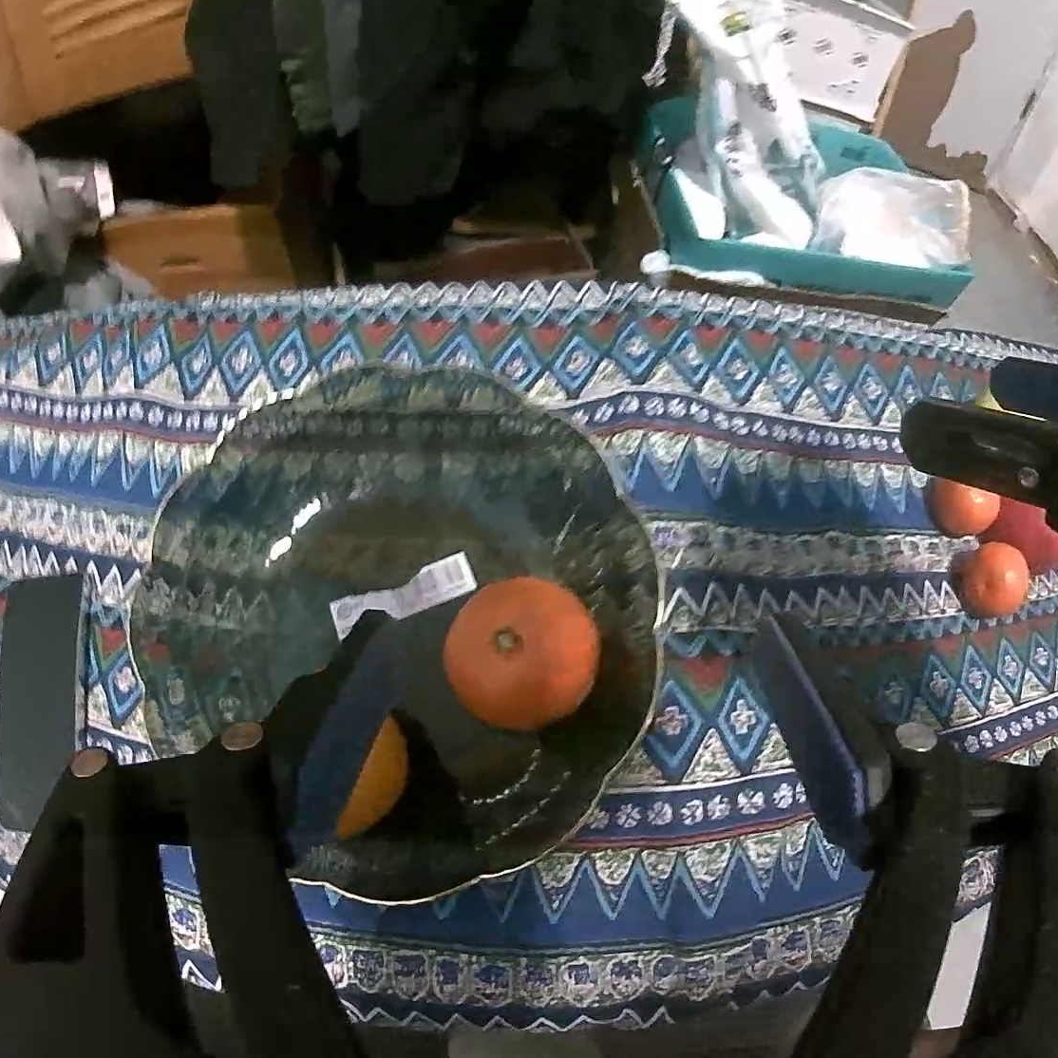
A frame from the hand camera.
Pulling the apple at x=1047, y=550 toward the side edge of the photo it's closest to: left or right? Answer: right
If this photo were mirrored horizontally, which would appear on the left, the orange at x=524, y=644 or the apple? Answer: the apple
